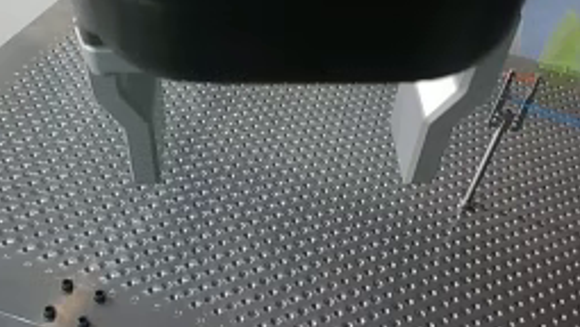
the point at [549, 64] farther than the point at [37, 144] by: 37.2 centimetres
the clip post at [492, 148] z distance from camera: 71.1 centimetres
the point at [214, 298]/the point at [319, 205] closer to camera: the point at [214, 298]
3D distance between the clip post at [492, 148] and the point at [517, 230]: 10.5 centimetres
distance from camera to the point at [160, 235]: 64.8 centimetres
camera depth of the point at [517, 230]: 75.8 centimetres
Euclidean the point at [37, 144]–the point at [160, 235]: 18.3 centimetres
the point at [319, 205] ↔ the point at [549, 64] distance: 54.5 centimetres
